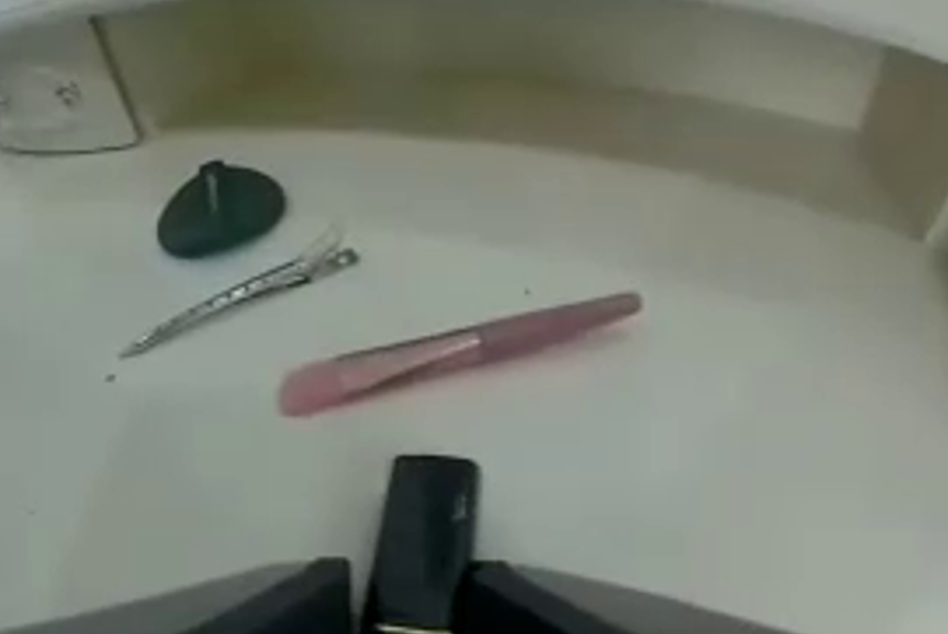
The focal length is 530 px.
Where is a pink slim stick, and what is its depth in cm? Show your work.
Location: (460, 352)
Edge pixels: (281, 396), (639, 299)
Size in pixels = √((639 − 281)² + (396 − 299)²) = 371 px
True size ≈ 11.2 cm
Depth = focal length × true size ÷ size in pixels = 530 × 11.2 ÷ 371 = 16.0 cm
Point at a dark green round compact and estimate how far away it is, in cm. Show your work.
Location: (215, 211)
Edge pixels: (160, 237), (275, 179)
Size in pixels = √((275 − 160)² + (237 − 179)²) = 129 px
True size ≈ 5.3 cm
Depth = focal length × true size ÷ size in pixels = 530 × 5.3 ÷ 129 = 21.8 cm
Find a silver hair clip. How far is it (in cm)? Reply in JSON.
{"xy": [229, 299], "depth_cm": 18.3}
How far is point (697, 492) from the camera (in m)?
0.123
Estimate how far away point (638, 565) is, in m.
0.115
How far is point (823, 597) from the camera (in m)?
0.100
